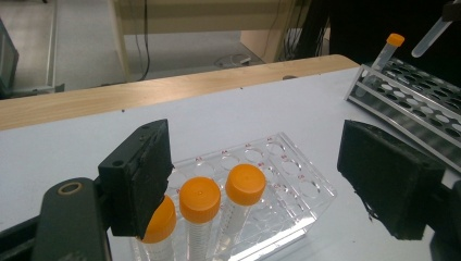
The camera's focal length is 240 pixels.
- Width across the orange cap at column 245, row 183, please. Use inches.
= 0.8
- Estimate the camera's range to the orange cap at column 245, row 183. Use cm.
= 12.4
